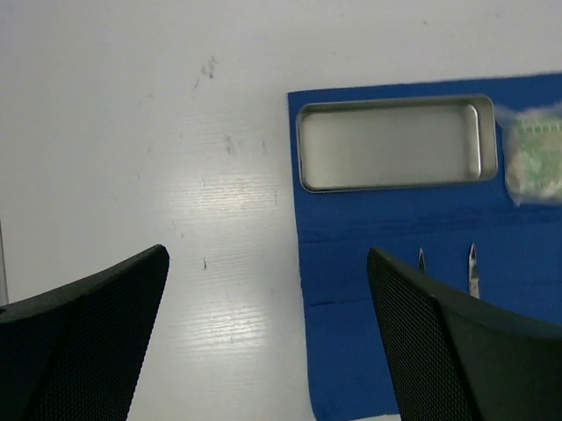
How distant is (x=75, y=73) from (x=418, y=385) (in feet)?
1.443

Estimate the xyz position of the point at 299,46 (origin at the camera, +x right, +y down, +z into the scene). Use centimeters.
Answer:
(2.2, -18.5, 37.8)

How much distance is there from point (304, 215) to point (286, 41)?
193 mm

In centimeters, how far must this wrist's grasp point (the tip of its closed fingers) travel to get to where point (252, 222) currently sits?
22.8

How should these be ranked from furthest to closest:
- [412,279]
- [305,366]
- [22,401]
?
[305,366], [412,279], [22,401]

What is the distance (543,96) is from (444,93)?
0.359ft

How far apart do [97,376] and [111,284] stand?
0.025m

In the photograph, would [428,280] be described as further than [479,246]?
No

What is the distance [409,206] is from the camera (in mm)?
374

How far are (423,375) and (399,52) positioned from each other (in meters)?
0.374

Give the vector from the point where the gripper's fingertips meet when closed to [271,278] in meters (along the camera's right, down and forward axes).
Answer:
(-0.003, 0.054, 0.225)

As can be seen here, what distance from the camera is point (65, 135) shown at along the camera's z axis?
37.8cm

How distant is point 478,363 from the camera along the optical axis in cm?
6.6

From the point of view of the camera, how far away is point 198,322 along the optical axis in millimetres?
374

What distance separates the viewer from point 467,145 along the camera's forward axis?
1.229 ft

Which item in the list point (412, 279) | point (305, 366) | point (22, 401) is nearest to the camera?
point (22, 401)

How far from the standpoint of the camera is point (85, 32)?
37.9 centimetres

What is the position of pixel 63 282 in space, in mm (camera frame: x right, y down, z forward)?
(-239, 78, 376)

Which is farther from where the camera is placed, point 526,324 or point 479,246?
point 479,246

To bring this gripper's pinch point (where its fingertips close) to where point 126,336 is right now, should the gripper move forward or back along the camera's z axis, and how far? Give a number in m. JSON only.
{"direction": "back", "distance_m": 0.040}

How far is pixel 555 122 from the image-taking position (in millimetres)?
352

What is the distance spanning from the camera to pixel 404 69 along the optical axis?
0.377 metres

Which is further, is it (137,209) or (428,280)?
(137,209)

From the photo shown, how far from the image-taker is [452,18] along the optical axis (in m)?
0.378

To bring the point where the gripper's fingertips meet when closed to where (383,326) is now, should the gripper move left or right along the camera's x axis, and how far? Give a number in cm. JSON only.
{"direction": "right", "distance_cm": 4.4}

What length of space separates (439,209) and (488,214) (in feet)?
0.179

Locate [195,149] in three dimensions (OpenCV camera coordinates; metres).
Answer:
(-0.093, -0.069, 0.377)
